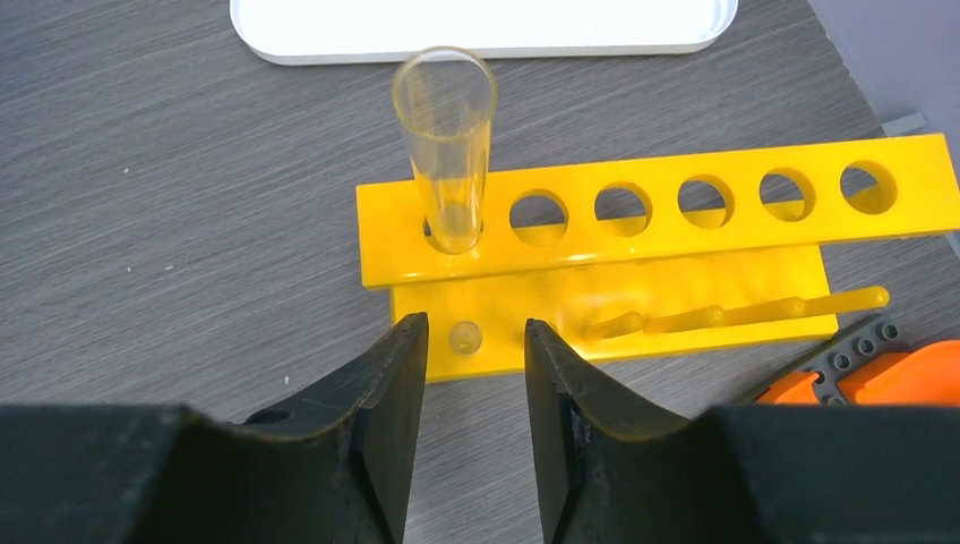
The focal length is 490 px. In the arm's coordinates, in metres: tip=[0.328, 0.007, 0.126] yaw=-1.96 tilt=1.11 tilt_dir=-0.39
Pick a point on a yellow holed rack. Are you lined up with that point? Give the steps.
Yellow holed rack: at (665, 282)
Going straight down, the gripper lands at: (479, 352)
Error right in the image ≈ 0.097 m
Error up in the image ≈ 0.035 m
Image right, in the arm's axes = (cos(yaw), sin(yaw)) = (cos(-1.96), sin(-1.96)) = (-0.379, -0.925)
Image up, in the arm's axes = (-sin(yaw), cos(yaw)) = (0.925, -0.379)
Move = error right × image right + error up × image up = 0.097 × (-0.379, -0.925) + 0.035 × (0.925, -0.379) = (-0.004, -0.103) m
Target = tip + move = (0.328, 0.007) + (-0.004, -0.103) = (0.324, -0.096) m
Length of the move = √((-0.004)² + (-0.103)²) = 0.103 m
Lined up (within 0.02 m)? 0.103 ≥ 0.02, so no
